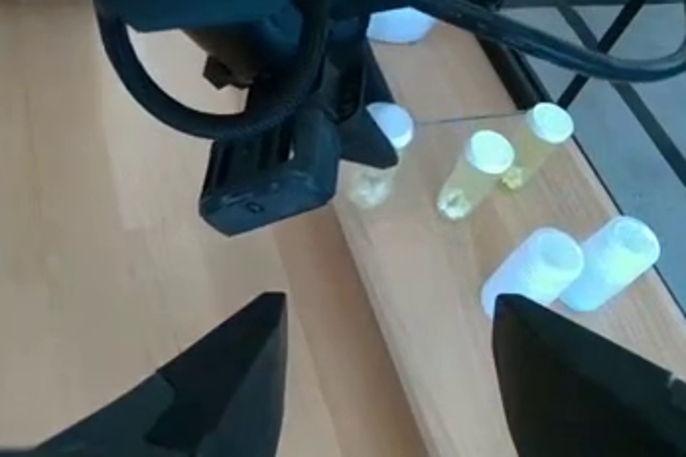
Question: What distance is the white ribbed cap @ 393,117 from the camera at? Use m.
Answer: 0.338 m

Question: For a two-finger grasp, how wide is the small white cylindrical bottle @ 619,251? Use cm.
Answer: 3.3 cm

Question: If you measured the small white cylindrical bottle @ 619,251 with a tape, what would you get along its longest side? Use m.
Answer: 0.066 m

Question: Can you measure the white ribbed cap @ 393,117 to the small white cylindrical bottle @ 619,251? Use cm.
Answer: 14.5 cm

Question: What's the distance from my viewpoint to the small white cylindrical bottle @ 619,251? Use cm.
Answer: 35.0 cm

